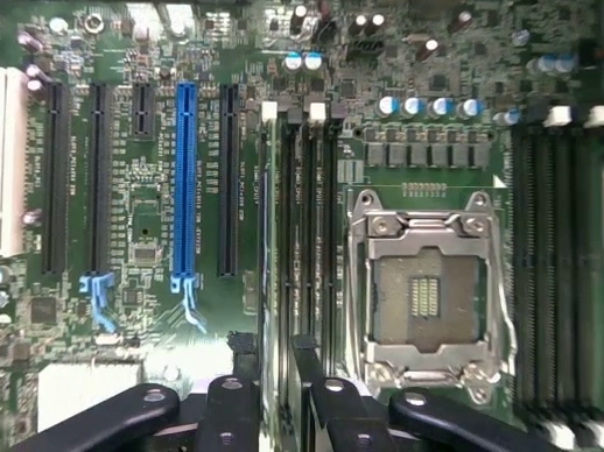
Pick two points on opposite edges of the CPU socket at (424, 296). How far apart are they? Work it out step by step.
Real span ~ 8.0 cm
Edge pixels: (344, 295), (505, 298)
Apparent span = sqrt((505 - 344)**2 + (298 - 295)**2) = 161 px
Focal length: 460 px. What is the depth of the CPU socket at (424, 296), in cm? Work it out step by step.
Depth = focal length * real span / apparent span = 460 * 8.0 / 161 = 22.9 cm
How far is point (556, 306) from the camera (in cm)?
22.5
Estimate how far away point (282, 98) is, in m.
0.225
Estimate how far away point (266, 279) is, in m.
0.221
